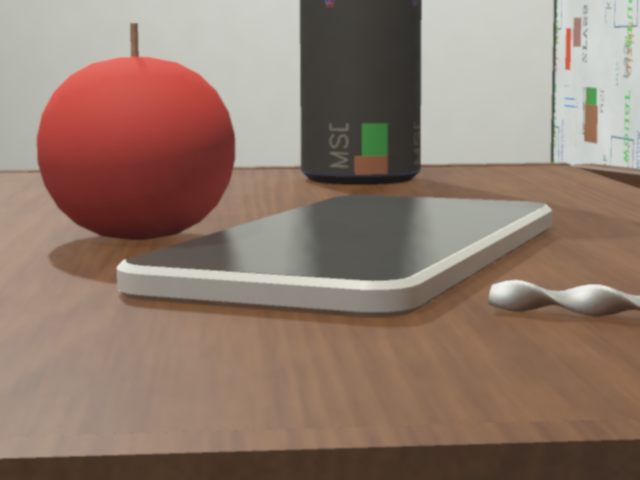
[INFO] more distant of the phone at (x=339, y=255) / pixel (x=281, y=76): pixel (x=281, y=76)
[INFO] depth excess of pixel (x=573, y=362) over pixel (x=81, y=461) (cm): 5.5
[INFO] viewer distance to pixel (x=11, y=400) (cm): 22.0
[INFO] pixel (x=346, y=408) depth (from camera) (cm): 21.4
[INFO] pixel (x=562, y=462) range from camera (cm): 19.4
[INFO] pixel (x=453, y=127) depth (cm): 343.1
[INFO] dist pixel (x=453, y=127) to the phone at (x=339, y=255) (cm): 314.7
